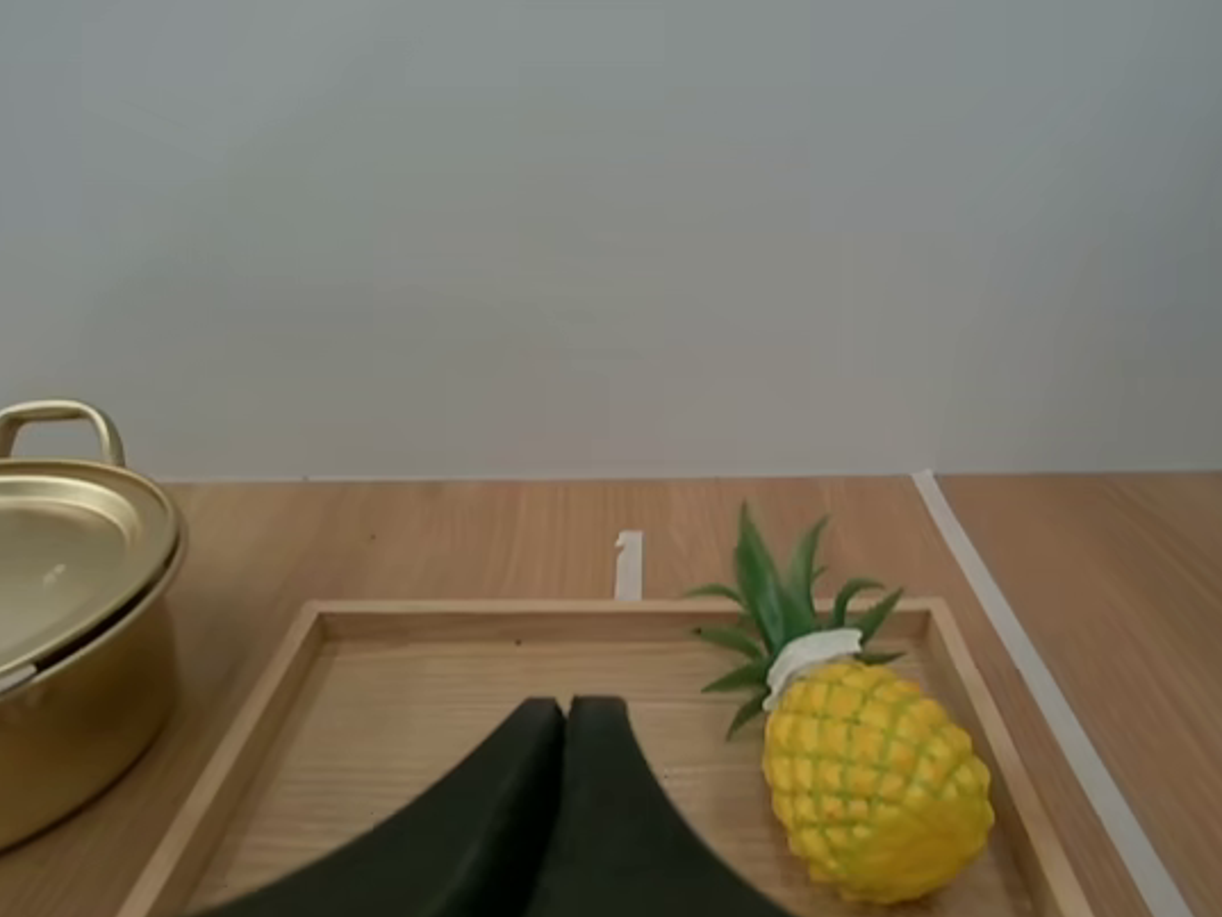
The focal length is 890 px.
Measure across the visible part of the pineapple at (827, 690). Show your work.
Actual size: about 13.2 cm
Edges: (742, 516), (926, 892)
Size in pixels = sqrt((926 - 742)^2 + (892 - 516)^2) = 419 px
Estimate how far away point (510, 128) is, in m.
0.41
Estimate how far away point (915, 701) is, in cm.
25.0
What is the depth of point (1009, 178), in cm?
43.0
